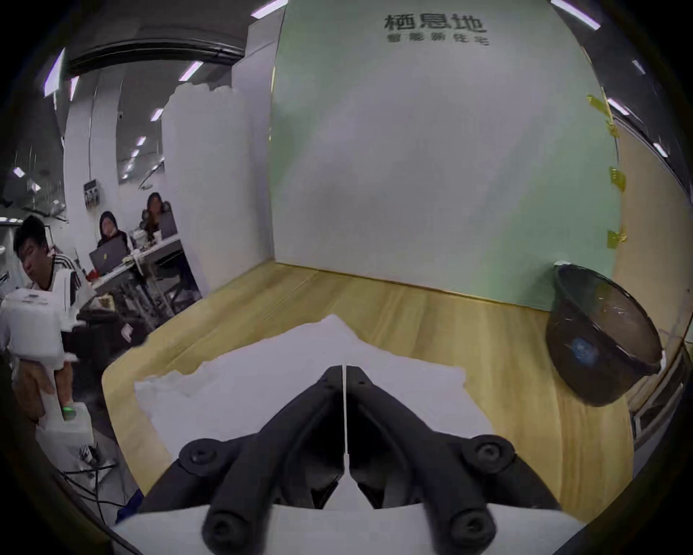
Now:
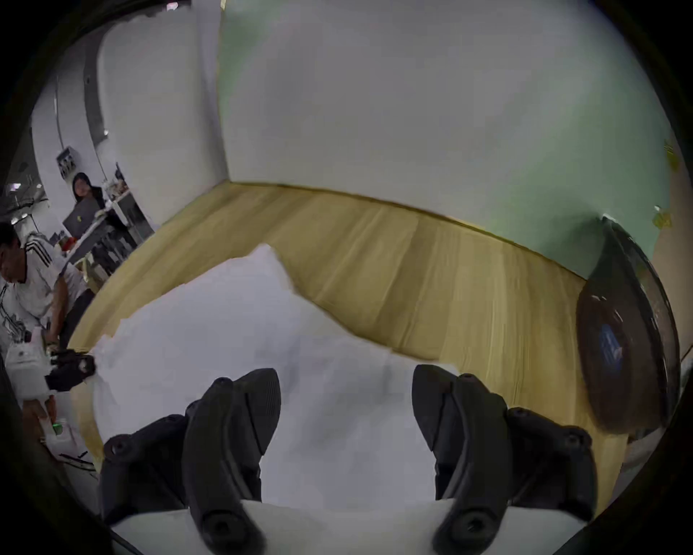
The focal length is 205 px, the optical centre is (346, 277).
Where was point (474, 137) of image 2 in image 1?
[460, 236]
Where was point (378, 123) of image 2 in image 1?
[398, 231]
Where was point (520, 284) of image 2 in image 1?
[499, 326]
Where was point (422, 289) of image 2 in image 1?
[435, 337]
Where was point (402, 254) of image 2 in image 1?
[420, 317]
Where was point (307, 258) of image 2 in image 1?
[360, 323]
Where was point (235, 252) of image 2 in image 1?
[304, 318]
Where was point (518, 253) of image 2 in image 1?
[496, 306]
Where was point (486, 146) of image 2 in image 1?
[467, 240]
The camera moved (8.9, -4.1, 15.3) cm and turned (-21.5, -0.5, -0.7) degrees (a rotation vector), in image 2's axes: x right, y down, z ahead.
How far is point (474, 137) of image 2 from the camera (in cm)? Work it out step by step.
In image 1: (460, 236)
Lens distortion: too large to triangulate
Depth by eye ≈ 23.0 cm
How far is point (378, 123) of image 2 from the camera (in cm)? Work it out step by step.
In image 1: (398, 231)
Lens distortion: too large to triangulate
Depth by eye ≈ 28.1 cm
